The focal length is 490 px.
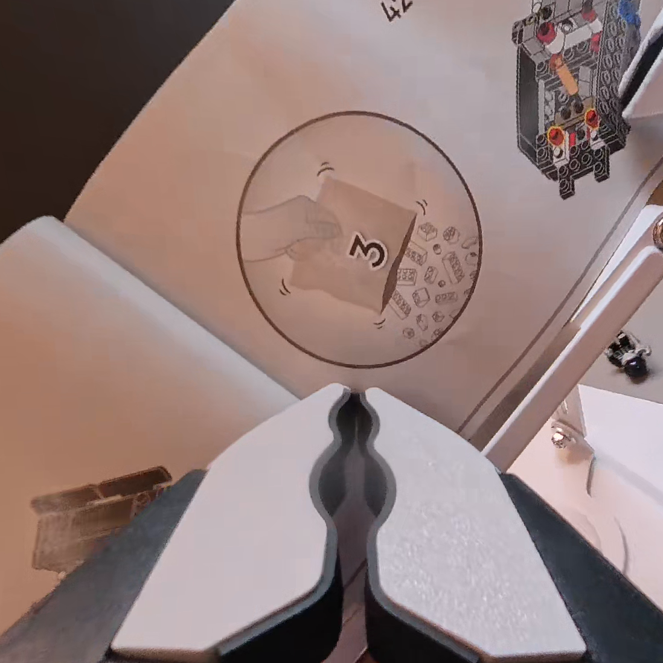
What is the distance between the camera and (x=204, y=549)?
0.07m

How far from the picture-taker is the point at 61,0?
142mm

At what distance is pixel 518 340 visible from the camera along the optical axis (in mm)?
142

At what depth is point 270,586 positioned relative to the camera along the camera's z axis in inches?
2.60

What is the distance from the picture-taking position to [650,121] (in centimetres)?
15.5

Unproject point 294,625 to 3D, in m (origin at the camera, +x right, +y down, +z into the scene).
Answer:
(-0.005, 0.041, 0.061)

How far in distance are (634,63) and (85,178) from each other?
0.520 ft

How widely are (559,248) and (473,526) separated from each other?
0.10 metres

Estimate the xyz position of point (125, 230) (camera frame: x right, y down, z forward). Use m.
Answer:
(-0.052, -0.024, 0.136)

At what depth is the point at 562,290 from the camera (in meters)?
0.14

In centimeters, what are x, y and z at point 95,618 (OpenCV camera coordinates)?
(-3.2, 3.9, 6.2)

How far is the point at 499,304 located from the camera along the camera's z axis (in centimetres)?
14.2

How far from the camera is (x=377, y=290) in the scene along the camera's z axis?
0.14 metres

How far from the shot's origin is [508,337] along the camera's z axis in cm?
14.2
